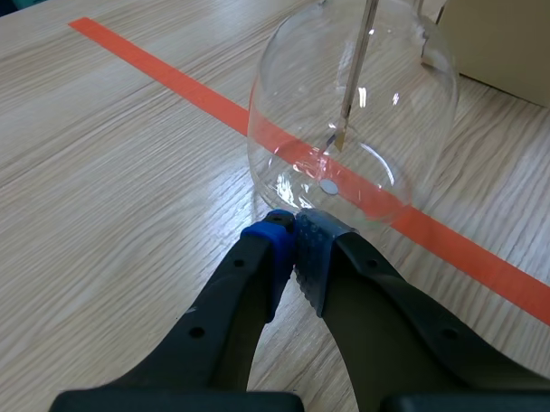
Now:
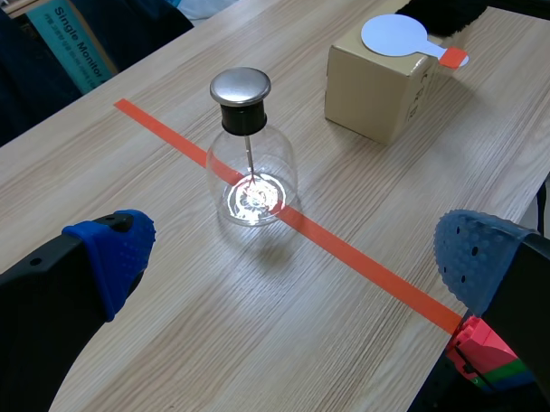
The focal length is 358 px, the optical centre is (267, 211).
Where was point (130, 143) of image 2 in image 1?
[90, 78]
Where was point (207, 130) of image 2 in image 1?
[227, 66]
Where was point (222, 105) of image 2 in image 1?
out of view
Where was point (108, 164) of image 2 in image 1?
[43, 109]
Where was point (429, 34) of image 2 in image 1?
out of view
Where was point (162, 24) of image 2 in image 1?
out of view
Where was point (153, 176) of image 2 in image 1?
[126, 132]
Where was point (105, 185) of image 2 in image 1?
[31, 142]
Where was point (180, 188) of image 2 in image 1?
[178, 154]
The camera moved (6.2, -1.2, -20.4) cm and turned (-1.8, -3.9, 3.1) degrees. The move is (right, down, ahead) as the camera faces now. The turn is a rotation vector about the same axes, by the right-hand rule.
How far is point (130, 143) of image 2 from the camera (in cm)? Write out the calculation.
In image 1: (90, 78)
Lens distortion: small
With the camera's turn undone = (90, 78) rotated by (1.8, 3.9, -3.1) degrees = (111, 78)
Shift in y = 78 - 143 = -65 px
Pixels from centre = 78 - 211 = -133 px
Depth = (focal length * move down - pixels from centre * move ahead) / shift = (358 * (-1.2) - (-133) * (-20.4)) / (-65) = (-429.6 - 2713.2) / (-65) = -3142.8 / (-65) = 48.4 cm
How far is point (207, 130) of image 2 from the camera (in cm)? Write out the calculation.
In image 1: (227, 66)
Lens distortion: small
With the camera's turn undone = (227, 66) rotated by (1.8, 3.9, -3.1) degrees = (243, 55)
Shift in y = 55 - 130 = -75 px
Pixels from centre = 55 - 211 = -156 px
Depth = (focal length * move down - pixels from centre * move ahead) / shift = (358 * (-1.2) - (-156) * (-20.4)) / (-75) = (-429.6 - 3182.4) / (-75) = -3612 / (-75) = 48.2 cm
